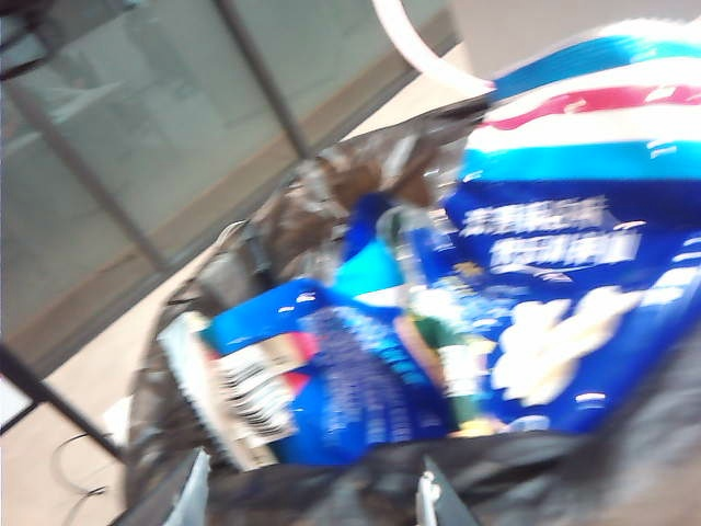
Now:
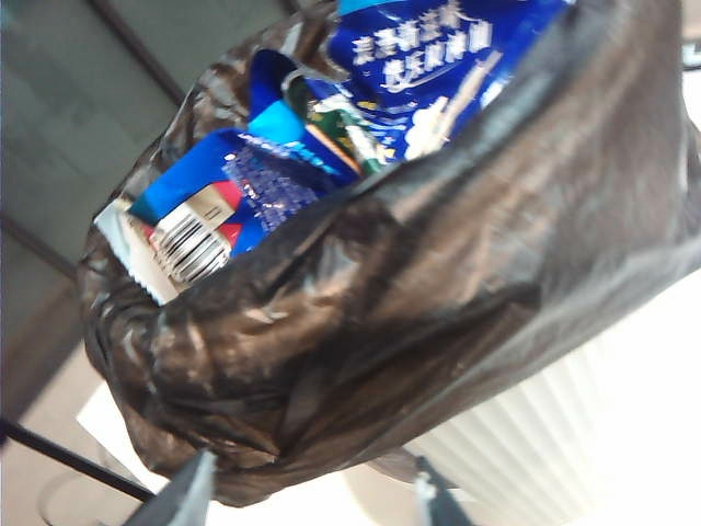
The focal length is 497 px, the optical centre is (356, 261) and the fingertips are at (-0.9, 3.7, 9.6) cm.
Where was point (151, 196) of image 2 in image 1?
[222, 328]
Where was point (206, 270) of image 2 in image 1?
[262, 410]
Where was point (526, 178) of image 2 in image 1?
out of view
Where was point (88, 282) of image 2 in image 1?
[139, 404]
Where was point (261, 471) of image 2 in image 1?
out of view
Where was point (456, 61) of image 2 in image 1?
[584, 265]
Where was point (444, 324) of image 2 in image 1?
out of view
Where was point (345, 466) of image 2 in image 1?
out of view
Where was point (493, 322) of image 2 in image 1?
out of view
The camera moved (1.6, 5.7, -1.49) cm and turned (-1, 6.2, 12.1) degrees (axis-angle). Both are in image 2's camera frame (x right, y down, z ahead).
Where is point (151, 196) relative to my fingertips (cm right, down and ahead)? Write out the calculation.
In image 1: (222, 328)
Lens distortion: small
Corrected for the turn = (222, 328) rotated by (1, -6.2, -12.1) degrees = (180, 355)
Disparity in y = 355 − 196 = 159 px
Pixels from centre = 355 − 261 = 94 px
Depth = (focal length × move down − pixels from centre × move ahead) ÷ disparity = (497 × 5.7 − 94 × (-1.49)) ÷ 159 = (2832.9 − (-140.06)) ÷ 159 = 2972.96 ÷ 159 = 18.7 cm
Right of the camera = (x − centre x) × depth ÷ focal length = (151 − 356) × 18.7 ÷ 497 = -7.7 cm
Down from the camera = (y − centre y) × depth ÷ focal length = (196 − 261) × 18.7 ÷ 497 = -2.4 cm
From the fingertips = (right, down, depth) − fingertips = (-7.7, -2.4, 18.7) − (-0.9, 3.7, 9.6) = (-6.8, -6.1, 9.1) cm
Between the fingers? no
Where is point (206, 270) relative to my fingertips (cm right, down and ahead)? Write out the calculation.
In image 1: (262, 410)
Lens distortion: small
Corrected for the turn = (262, 410) rotated by (1, -6.2, -12.1) degrees = (239, 426)
Disparity in y = 426 − 270 = 156 px
Pixels from centre = 426 − 261 = 165 px
Depth = (focal length × move down − pixels from centre × move ahead) ÷ disparity = (497 × 5.7 − 165 × (-1.49)) ÷ 156 = (2832.9 − (-245.85)) ÷ 156 = 3078.75 ÷ 156 = 19.7 cm
Right of the camera = (x − centre x) × depth ÷ focal length = (206 − 356) × 19.7 ÷ 497 = -5.9 cm
Down from the camera = (y − centre y) × depth ÷ focal length = (270 − 261) × 19.7 ÷ 497 = 0.4 cm
From the fingertips = (right, down, depth) − fingertips = (-5.9, 0.4, 19.7) − (-0.9, 3.7, 9.6) = (-5.0, -3.3, 10.1) cm
Between the fingers? no
